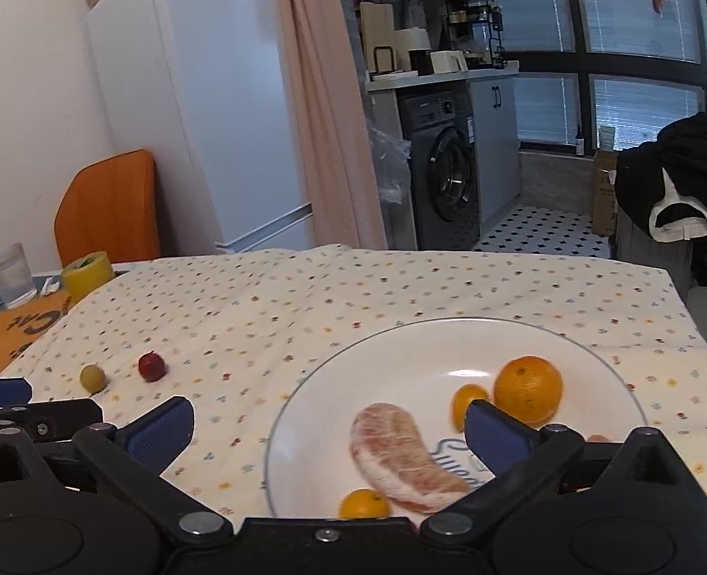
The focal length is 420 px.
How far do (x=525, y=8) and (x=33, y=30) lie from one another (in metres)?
2.591

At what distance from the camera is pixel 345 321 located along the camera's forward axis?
38.1 centimetres

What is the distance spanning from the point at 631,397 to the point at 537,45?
2702mm

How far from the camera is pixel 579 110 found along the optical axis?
2179 millimetres

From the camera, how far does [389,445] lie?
0.221 meters

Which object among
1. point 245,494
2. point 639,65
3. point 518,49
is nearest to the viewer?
point 245,494

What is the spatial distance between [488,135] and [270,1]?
145.2cm

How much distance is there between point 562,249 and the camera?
2006 millimetres

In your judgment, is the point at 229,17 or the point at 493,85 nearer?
the point at 229,17

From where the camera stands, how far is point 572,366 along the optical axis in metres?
0.237

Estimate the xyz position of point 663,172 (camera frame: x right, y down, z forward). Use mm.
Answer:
(754, -281, 796)

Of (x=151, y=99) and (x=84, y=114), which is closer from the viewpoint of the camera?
(x=151, y=99)

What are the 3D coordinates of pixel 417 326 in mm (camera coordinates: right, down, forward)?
(44, 27, 289)

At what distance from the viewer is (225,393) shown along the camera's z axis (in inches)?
12.36

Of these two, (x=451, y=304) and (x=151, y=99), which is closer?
(x=451, y=304)

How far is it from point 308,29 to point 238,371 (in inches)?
42.80

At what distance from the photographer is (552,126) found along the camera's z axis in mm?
2348

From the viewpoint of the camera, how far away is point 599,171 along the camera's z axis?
196.5cm

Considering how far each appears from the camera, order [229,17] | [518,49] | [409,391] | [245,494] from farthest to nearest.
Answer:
[518,49] → [229,17] → [409,391] → [245,494]

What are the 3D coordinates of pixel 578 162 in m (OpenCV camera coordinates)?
(1.367, -0.758, 2.227)

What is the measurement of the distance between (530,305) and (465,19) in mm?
2584

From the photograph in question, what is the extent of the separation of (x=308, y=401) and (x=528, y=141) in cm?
272.8

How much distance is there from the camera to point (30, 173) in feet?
3.354
